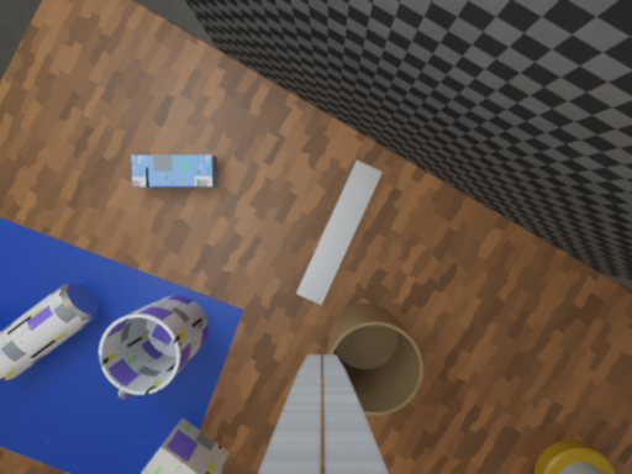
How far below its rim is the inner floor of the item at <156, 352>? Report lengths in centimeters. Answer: 9.5 cm.
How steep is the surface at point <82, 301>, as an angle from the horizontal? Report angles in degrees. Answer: 90 degrees.
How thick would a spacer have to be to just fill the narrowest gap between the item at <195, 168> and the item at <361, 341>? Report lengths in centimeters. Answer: 21.3 cm.
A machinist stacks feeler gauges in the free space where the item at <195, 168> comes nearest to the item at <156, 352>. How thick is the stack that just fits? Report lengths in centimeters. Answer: 13.3 cm.
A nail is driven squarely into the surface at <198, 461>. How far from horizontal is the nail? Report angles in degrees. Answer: 0 degrees.
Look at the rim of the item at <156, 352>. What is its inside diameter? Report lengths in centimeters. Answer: 7.6 cm.
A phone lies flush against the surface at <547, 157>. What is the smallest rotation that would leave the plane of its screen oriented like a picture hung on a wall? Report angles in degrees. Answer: 0 degrees.
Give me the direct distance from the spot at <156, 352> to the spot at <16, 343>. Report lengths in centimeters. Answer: 14.9 cm.
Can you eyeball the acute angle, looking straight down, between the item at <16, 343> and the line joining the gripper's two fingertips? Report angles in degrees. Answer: 36 degrees.
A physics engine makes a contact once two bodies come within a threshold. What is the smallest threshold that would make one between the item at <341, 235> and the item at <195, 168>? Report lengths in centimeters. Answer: 14.1 cm.
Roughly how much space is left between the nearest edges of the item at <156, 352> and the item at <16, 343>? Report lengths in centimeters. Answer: 5.0 cm.
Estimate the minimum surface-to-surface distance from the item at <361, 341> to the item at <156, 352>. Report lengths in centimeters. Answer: 14.8 cm.
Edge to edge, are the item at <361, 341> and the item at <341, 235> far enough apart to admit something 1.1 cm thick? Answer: Yes.
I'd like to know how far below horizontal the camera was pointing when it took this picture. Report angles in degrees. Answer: 86 degrees.
